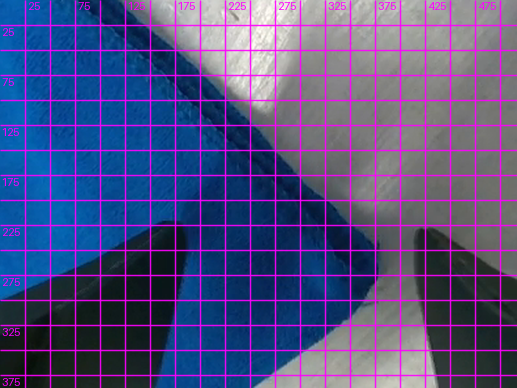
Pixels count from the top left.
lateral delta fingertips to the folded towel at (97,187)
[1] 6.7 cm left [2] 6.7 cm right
[1]
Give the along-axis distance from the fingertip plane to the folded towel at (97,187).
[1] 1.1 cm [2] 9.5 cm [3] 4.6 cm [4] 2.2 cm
[4]
